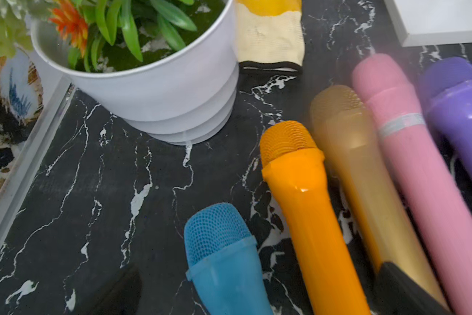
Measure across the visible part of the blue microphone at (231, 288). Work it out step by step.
True size: about 3.9 cm
Endpoints: (200, 298), (262, 280)
Size in pixels = sqrt((262 - 200)^2 + (298 - 280)^2) = 65 px
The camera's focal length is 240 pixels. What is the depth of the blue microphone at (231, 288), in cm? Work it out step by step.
Depth = focal length * true size / size in pixels = 240 * 3.9 / 65 = 14.4 cm
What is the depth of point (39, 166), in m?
0.238
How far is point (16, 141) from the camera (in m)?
0.295
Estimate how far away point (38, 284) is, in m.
0.190
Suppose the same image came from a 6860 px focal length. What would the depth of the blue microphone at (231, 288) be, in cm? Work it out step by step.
Depth = focal length * true size / size in pixels = 6860 * 3.9 / 65 = 411.6 cm
